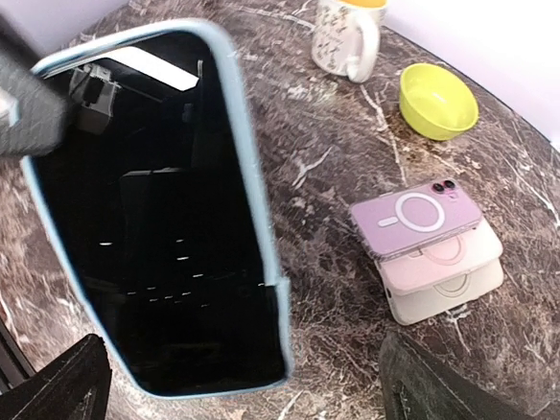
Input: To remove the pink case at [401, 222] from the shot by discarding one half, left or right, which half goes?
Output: right
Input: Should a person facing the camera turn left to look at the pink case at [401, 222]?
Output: yes
